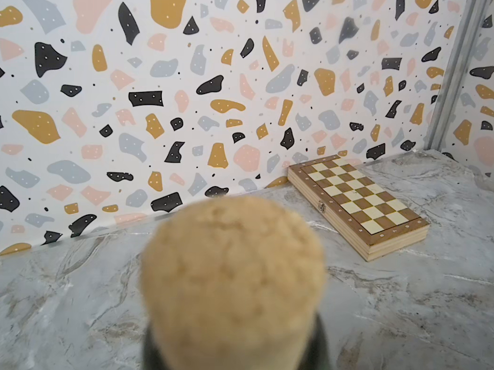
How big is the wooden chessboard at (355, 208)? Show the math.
Real span ~ 24.1 cm
Opposite edges: (297, 164), (404, 246)
Span in the image = sqrt((404 - 297)**2 + (246 - 164)**2) = 135 px
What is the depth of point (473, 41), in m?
0.68
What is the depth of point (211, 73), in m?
0.53
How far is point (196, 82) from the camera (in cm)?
52.7
